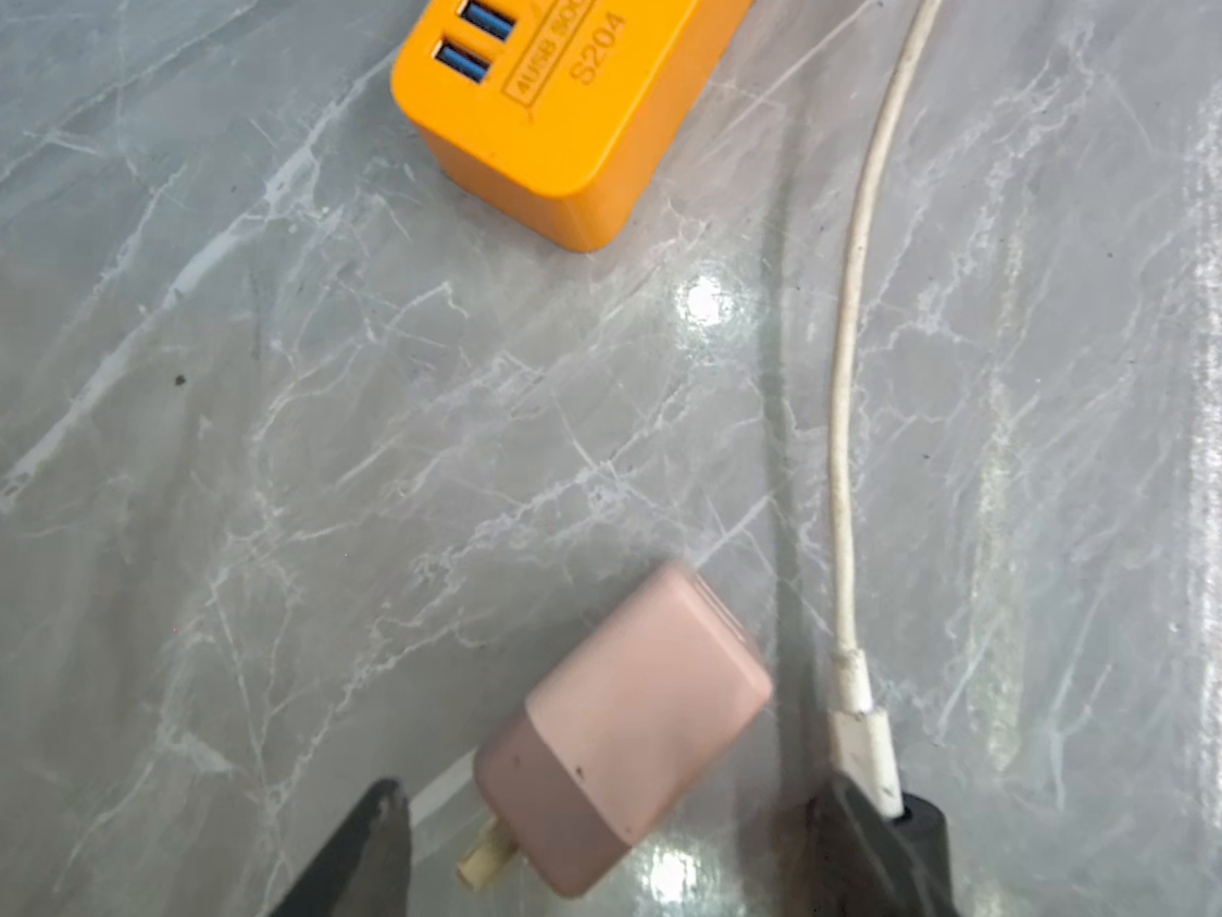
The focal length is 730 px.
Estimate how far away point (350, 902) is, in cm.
6.8
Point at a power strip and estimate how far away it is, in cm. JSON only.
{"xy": [573, 31], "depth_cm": 13.9}
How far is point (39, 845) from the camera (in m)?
0.165
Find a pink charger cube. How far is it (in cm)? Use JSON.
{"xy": [652, 697], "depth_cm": 11.4}
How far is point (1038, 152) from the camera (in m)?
0.156
